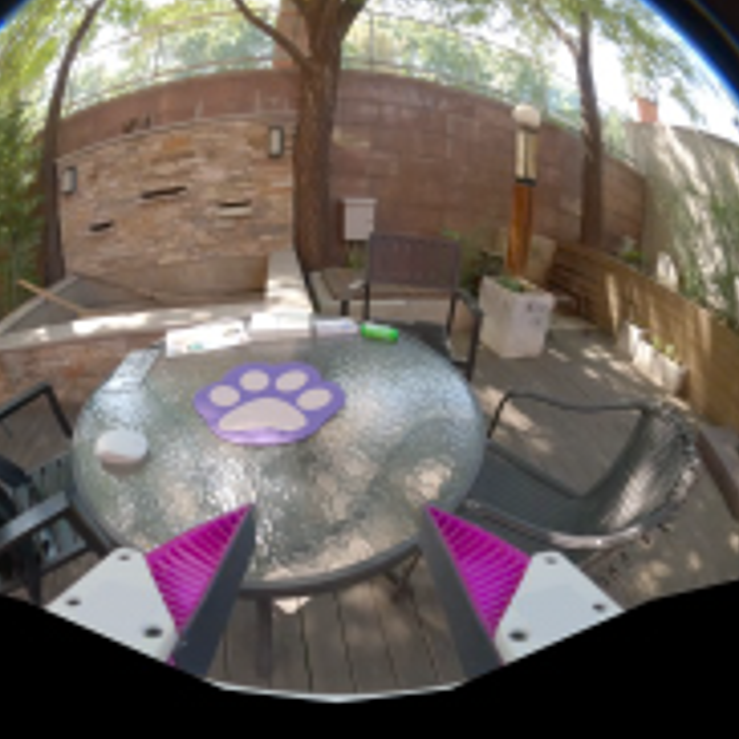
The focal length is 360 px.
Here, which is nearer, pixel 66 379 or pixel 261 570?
pixel 261 570

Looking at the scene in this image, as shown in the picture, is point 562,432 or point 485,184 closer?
point 562,432

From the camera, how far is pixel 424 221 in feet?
12.229

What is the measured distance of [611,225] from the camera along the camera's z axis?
3.331m

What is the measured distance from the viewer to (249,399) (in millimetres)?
612

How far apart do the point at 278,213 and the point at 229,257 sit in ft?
2.131

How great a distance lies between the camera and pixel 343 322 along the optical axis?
0.910m

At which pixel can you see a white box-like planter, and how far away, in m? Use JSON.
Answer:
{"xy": [517, 318], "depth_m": 2.431}

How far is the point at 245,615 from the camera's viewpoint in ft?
2.756

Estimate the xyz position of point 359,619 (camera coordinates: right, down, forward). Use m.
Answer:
(-0.013, 0.751, 0.878)

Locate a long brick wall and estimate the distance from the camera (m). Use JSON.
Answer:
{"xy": [229, 172], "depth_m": 2.769}

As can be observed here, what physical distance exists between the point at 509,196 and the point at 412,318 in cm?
241.0

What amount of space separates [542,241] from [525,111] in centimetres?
194.6

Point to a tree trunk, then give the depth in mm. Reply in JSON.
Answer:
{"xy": [318, 131], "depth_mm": 2663}

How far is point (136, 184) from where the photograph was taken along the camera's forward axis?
253.0cm

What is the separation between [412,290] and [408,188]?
135.9 cm

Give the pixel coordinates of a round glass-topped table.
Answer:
[330, 477]

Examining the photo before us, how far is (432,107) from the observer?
304.8 cm

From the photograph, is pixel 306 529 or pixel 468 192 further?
pixel 468 192

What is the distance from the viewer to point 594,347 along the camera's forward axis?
117.17 inches

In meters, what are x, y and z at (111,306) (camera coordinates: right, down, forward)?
(-2.694, -0.698, 2.982)
